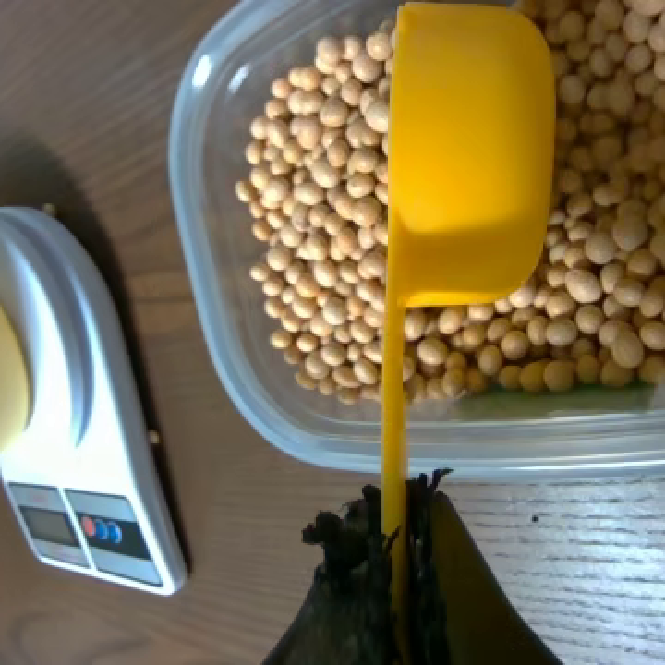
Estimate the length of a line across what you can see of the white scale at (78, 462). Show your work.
Real span ≈ 21.9 cm
Edge pixels: (4, 208), (113, 582)
Apparent span = sqrt((113 - 4)^2 + (582 - 208)^2) = 390 px
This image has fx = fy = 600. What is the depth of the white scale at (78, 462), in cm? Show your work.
Distance = focal length * real span / apparent span = 600 * 21.9 / 390 = 33.7 cm
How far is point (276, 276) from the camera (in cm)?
17.2
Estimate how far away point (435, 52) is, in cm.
11.0
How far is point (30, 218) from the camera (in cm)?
30.9
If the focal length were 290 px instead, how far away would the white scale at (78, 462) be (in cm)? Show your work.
Distance = focal length * real span / apparent span = 290 * 21.9 / 390 = 16.3 cm
